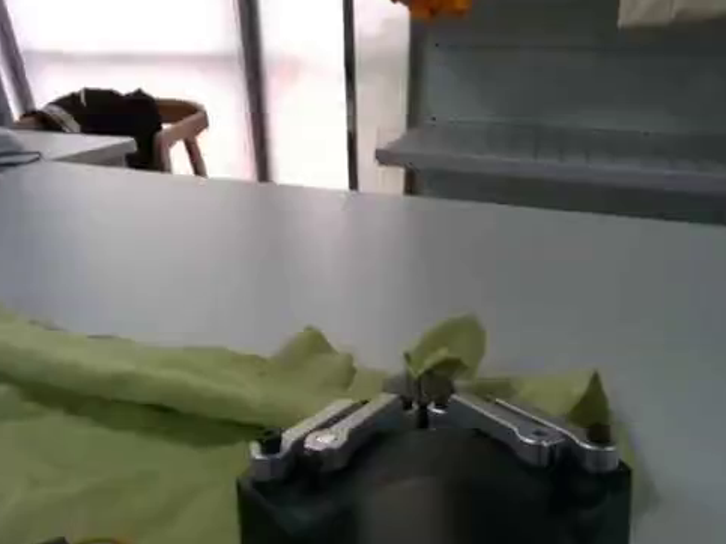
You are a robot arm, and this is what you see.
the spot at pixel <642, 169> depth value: 976 millimeters
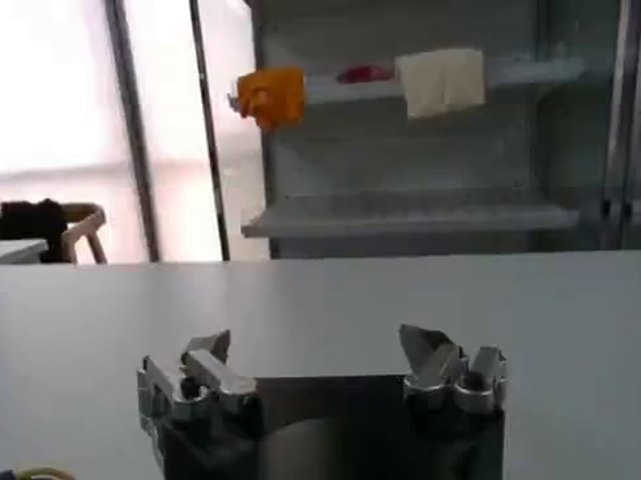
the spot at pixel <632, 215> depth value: 1060 millimeters
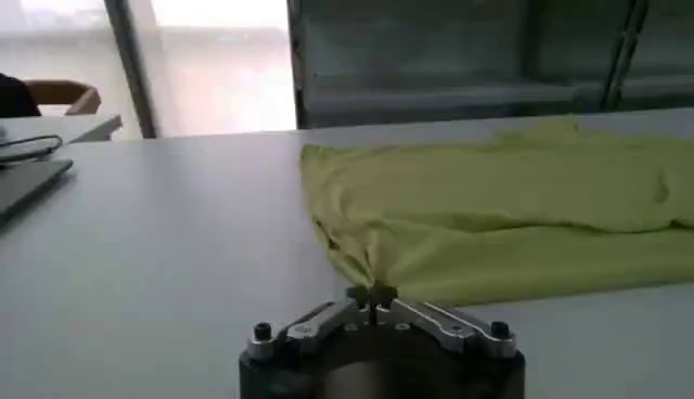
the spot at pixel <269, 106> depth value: 1603 millimeters
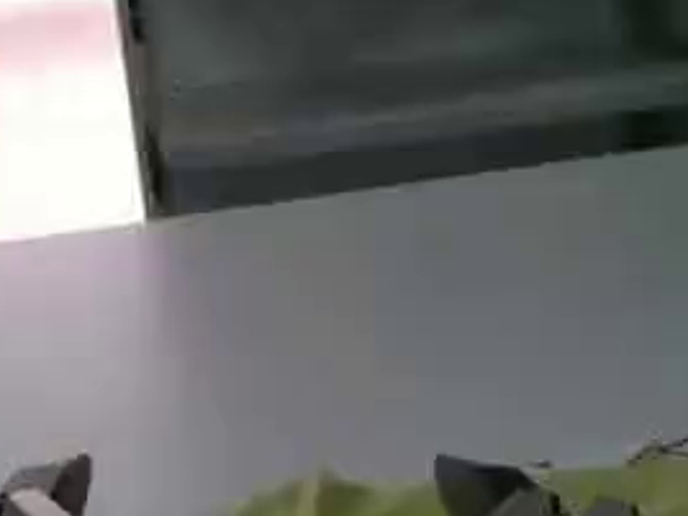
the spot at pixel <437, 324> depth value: 434 millimeters
